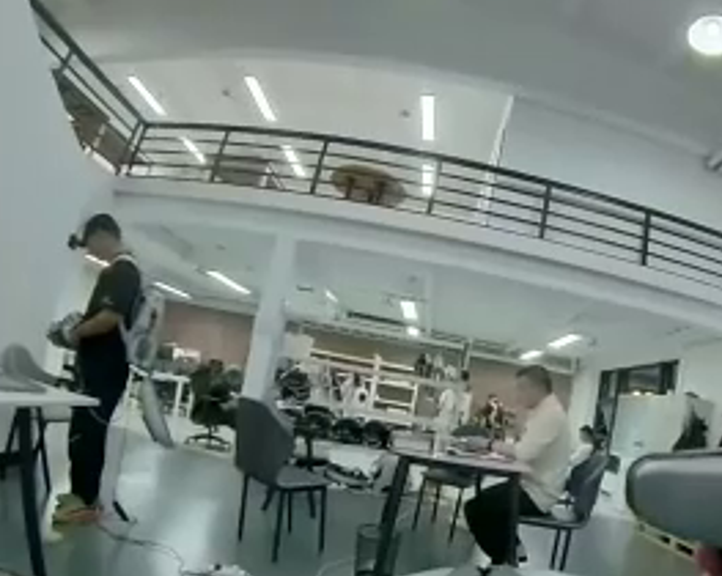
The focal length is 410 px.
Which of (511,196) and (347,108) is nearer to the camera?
(511,196)

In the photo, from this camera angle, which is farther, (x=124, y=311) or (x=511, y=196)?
(x=511, y=196)

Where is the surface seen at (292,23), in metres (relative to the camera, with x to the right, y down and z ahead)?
(-0.969, -3.329, 5.100)

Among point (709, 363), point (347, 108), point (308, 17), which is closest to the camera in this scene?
point (709, 363)

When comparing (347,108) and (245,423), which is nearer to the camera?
(245,423)

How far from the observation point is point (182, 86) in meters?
7.039

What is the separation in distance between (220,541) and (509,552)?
153.5 cm

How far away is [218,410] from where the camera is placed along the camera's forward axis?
214.35 inches

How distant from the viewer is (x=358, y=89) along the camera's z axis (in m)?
6.396

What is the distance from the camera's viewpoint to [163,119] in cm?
793.3

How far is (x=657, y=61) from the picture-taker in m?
4.099

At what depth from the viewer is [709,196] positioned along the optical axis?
4.193 metres

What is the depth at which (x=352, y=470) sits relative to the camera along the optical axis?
3.734m

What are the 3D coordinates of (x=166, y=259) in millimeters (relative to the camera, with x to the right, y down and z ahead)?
(-2883, -478, 6250)

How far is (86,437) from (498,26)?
5.554m

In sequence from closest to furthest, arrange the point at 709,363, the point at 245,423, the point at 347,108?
1. the point at 245,423
2. the point at 709,363
3. the point at 347,108

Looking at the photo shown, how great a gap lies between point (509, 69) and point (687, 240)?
2.982 m

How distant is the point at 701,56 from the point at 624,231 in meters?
2.439

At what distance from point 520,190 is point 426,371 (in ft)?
7.450

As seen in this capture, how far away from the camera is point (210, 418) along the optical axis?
5.419m

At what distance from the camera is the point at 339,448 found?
159.85 inches

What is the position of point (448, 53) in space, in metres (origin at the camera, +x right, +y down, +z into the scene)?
(0.929, -2.870, 4.785)

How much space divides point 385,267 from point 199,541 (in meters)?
3.462
